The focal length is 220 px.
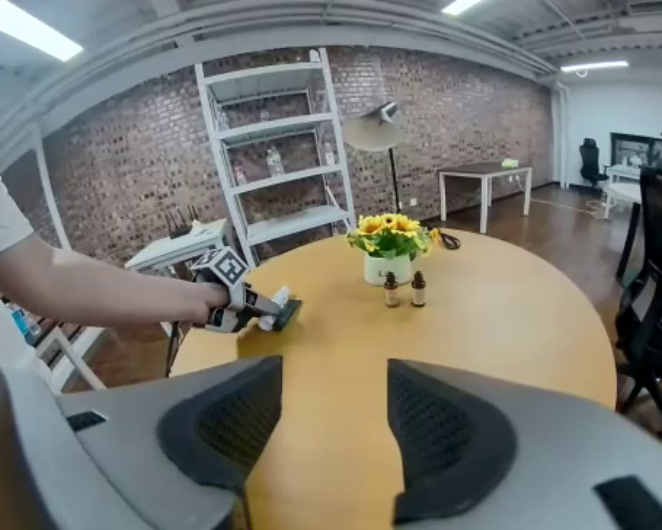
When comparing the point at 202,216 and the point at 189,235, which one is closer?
the point at 189,235

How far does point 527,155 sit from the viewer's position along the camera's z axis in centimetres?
311.3

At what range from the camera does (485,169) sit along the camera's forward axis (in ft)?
7.418

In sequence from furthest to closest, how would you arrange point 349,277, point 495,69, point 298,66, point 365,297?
1. point 495,69
2. point 298,66
3. point 349,277
4. point 365,297

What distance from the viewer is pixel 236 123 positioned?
73.22 inches

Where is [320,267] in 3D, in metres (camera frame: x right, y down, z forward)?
(-0.034, 0.007, 0.733)

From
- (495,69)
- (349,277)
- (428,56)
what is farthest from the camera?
(495,69)

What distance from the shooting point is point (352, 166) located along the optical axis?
2.369 meters

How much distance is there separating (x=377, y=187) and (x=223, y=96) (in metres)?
1.931

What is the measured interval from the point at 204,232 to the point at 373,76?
247.9 cm

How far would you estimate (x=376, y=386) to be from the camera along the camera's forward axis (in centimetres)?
32.4

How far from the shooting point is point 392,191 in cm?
261.7

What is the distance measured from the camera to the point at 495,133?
8.999ft

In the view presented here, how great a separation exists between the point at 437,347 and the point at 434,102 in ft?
10.634

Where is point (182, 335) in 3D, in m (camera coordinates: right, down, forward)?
(-1.347, 0.656, 1.762)

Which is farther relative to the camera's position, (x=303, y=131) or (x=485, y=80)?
(x=485, y=80)

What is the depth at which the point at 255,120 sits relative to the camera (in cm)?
190.0

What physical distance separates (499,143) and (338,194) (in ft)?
10.087

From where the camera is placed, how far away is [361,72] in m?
1.963

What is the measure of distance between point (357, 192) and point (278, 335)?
90.69 inches

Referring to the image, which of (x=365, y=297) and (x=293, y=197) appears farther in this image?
(x=293, y=197)

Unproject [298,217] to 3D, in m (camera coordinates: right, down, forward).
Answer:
(-0.315, -0.460, 2.097)

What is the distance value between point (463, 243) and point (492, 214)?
9.766 ft
